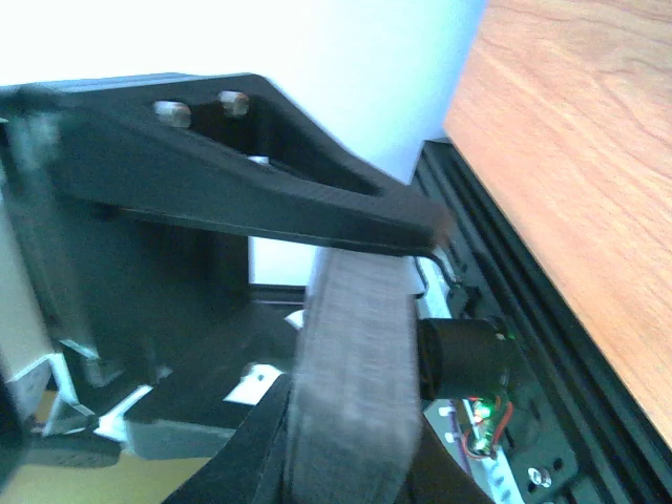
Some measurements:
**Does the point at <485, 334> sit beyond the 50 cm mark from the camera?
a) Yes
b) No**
b

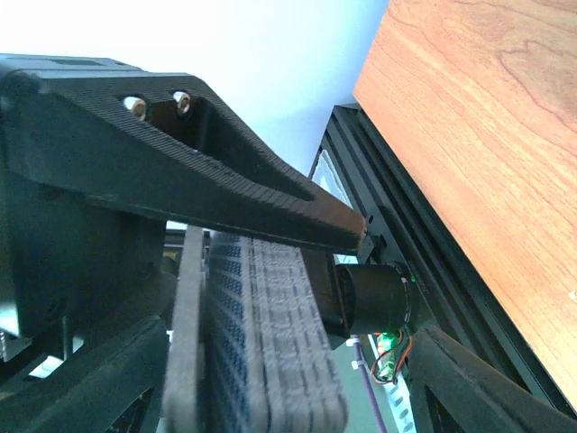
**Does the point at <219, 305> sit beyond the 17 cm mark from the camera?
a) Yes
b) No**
b

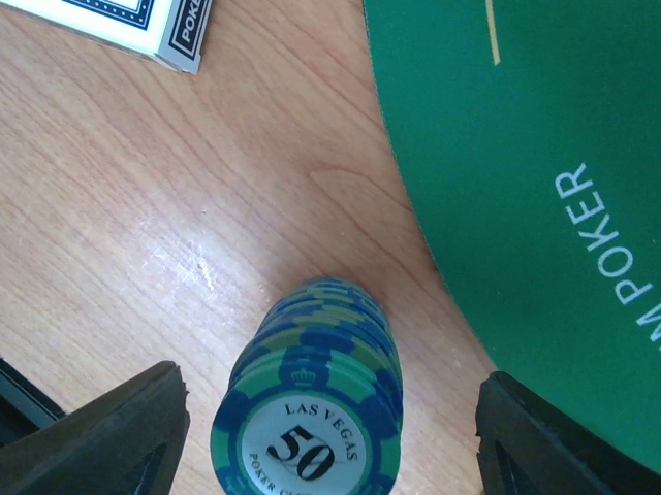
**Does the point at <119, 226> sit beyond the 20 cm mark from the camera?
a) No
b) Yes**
a

